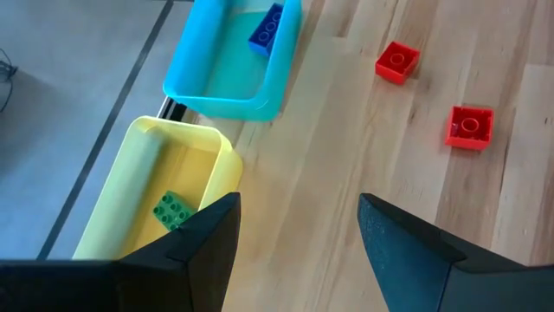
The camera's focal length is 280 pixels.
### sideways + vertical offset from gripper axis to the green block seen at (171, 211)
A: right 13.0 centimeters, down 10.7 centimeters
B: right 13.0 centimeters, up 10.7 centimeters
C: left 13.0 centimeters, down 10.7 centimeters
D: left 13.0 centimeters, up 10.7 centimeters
C

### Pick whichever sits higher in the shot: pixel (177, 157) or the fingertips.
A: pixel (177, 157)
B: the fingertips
A

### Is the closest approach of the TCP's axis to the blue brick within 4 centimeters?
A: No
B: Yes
A

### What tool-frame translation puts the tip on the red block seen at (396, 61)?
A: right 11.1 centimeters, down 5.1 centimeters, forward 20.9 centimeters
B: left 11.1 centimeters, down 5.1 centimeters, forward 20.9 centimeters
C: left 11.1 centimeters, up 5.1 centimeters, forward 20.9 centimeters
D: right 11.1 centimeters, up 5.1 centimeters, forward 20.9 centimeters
D

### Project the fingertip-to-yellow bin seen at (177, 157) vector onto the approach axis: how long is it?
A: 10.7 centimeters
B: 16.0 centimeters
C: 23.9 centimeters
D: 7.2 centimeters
C

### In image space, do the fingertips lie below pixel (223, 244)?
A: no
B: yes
A

